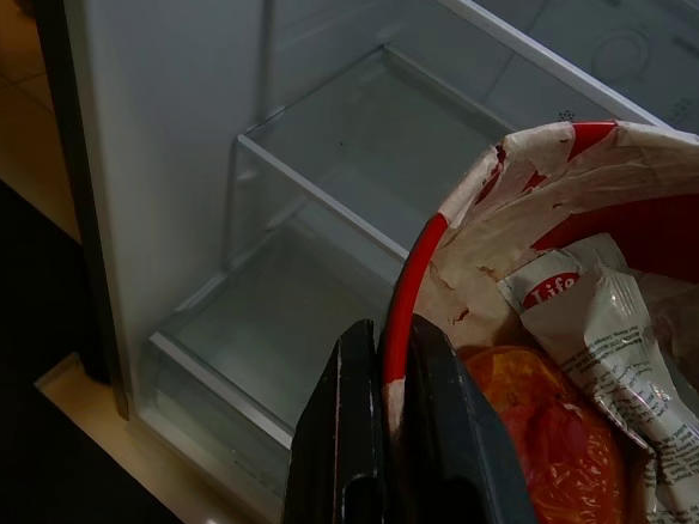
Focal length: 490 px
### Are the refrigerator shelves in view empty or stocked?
Empty

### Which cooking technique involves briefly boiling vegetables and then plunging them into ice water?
Blanching

### When you look at this picture and think about how far things are from the camera, which would you say is nearer, the spot at <672, 498> or the spot at <217, 200>?
the spot at <672, 498>

### Could you check if the spot at <554, 385> is closer to the camera than 21 cm? (yes/no)
yes

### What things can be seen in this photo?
Fridge shelves, red and white container, packets, orange-red item in plastic, dark gripper

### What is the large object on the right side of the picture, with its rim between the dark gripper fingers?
It is a worn red and white bucket-like container.

### What distance separates the point at <558, 331> from the camera?
12.5 cm

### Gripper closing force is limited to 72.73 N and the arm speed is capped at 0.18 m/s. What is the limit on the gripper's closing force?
72.73 N

